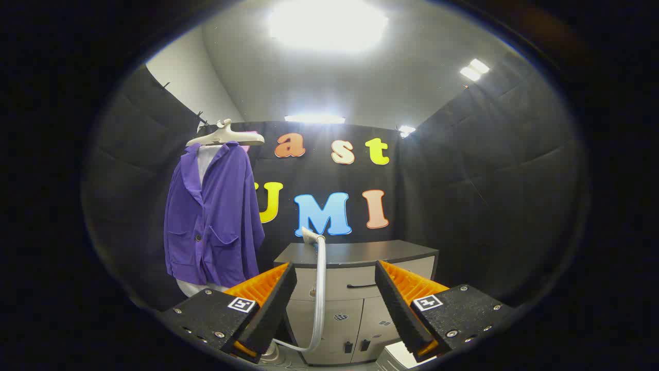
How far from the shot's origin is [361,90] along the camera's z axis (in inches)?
86.89

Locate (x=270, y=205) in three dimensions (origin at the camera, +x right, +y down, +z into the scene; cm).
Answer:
(-41.2, 10.1, 102.3)

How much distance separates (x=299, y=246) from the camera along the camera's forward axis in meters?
0.655

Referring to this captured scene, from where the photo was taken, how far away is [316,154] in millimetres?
1179

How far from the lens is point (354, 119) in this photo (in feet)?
9.995

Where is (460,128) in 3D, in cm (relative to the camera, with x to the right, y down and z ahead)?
(70.9, -41.7, 69.6)

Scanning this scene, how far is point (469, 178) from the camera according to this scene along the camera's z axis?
660 millimetres

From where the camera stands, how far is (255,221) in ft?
1.643

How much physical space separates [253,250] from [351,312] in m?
0.383

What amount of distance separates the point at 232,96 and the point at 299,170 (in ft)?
8.392

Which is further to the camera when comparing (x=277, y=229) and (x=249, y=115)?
(x=249, y=115)

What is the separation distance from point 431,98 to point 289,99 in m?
2.463

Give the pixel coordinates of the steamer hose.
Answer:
[320, 288]

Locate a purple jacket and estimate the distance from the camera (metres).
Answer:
[213,221], 0.409 metres

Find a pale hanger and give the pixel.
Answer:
[225,135]

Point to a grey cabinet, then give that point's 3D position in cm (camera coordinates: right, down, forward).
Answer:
(355, 255), at (6.8, 23.9, 51.9)

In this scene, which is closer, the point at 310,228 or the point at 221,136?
the point at 221,136

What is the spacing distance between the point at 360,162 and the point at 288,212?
0.631 metres

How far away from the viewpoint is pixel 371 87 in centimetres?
210.9

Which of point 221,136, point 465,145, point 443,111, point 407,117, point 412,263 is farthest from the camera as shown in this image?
point 407,117

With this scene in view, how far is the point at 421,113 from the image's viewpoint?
2.599 m
